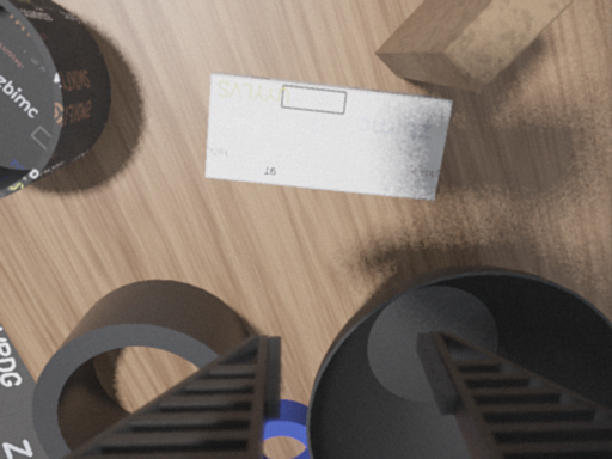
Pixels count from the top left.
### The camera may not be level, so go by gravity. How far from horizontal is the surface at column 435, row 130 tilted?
0 degrees

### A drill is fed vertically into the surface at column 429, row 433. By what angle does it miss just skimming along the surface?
35 degrees

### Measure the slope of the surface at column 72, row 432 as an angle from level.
90 degrees

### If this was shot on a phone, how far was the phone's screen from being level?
18 degrees

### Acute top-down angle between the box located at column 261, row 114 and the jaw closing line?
7 degrees

